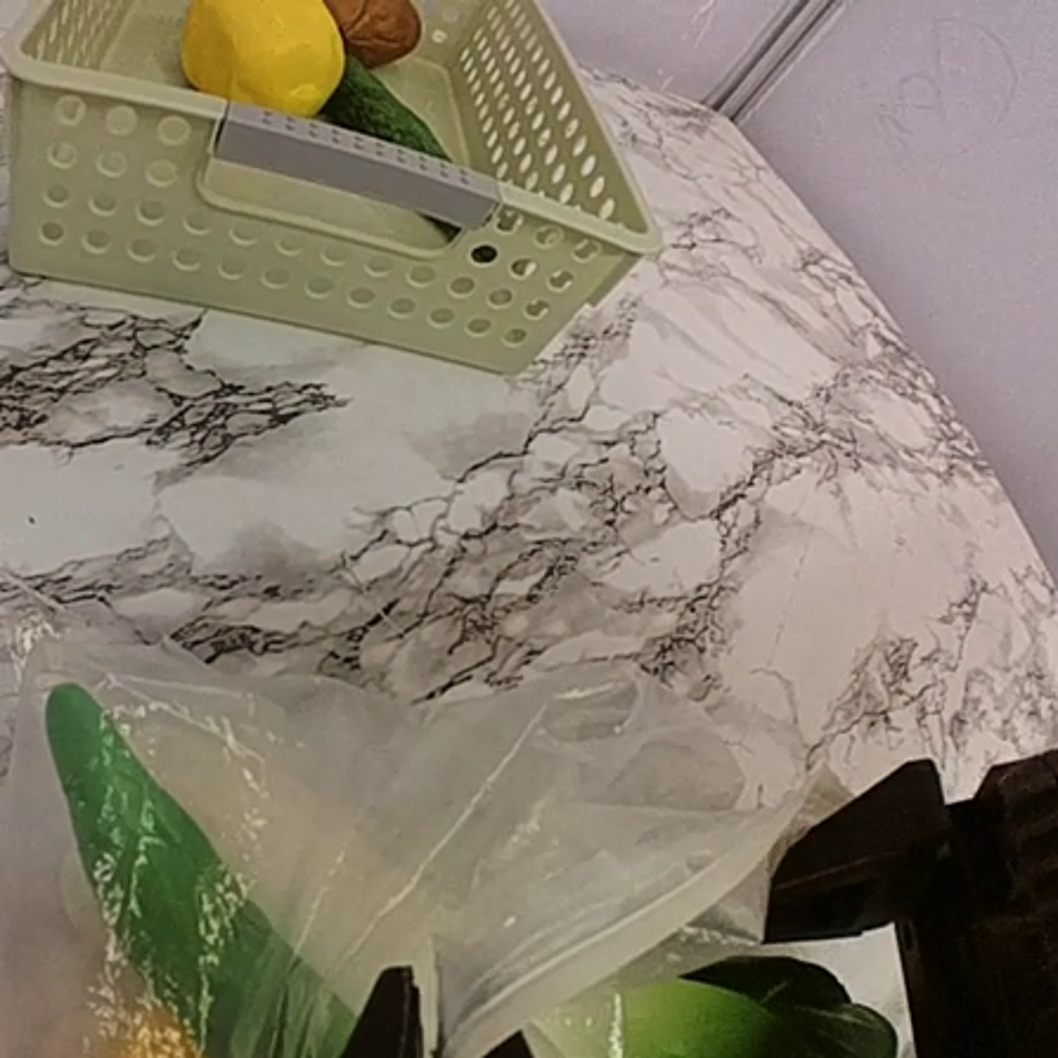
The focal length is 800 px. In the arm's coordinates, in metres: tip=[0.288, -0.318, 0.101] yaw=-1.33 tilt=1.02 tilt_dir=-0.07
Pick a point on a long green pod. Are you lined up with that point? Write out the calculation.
Long green pod: pixel (223, 947)
Where the gripper would land, going straight down: (307, 998)
Gap right in the picture ≈ -0.015 m
Gap up in the picture ≈ 0.009 m
Picture right, in the arm's axes = (cos(yaw), sin(yaw)) = (cos(-1.33), sin(-1.33)) = (0.238, -0.971)
Picture up, in the arm's axes = (-sin(yaw), cos(yaw)) = (0.971, 0.238)
Move = gap right × picture right + gap up × picture up = -0.015 × (0.238, -0.971) + 0.009 × (0.971, 0.238) = (0.005, 0.017) m
Target = tip + move = (0.288, -0.318) + (0.005, 0.017) = (0.293, -0.301) m
Distance to move = √(0.005² + 0.017²) = 0.018 m
Lined up (within 0.02 m)? 0.018 < 0.02, so yes
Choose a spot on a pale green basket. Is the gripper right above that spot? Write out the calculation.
Pale green basket: pixel (166, 190)
Where the gripper would land, going straight down: (307, 998)
Gap right in the picture ≈ -0.061 m
Gap up in the picture ≈ 0.198 m
Picture right, in the arm's axes = (cos(yaw), sin(yaw)) = (cos(-1.33), sin(-1.33)) = (0.238, -0.971)
Picture up, in the arm's axes = (-sin(yaw), cos(yaw)) = (0.971, 0.238)
Move = gap right × picture right + gap up × picture up = -0.061 × (0.238, -0.971) + 0.198 × (0.971, 0.238) = (0.178, 0.106) m
Target = tip + move = (0.288, -0.318) + (0.178, 0.106) = (0.466, -0.212) m
Distance to move = √(0.178² + 0.106²) = 0.207 m
Lined up (within 0.02 m)? 0.207 ≥ 0.02, so no
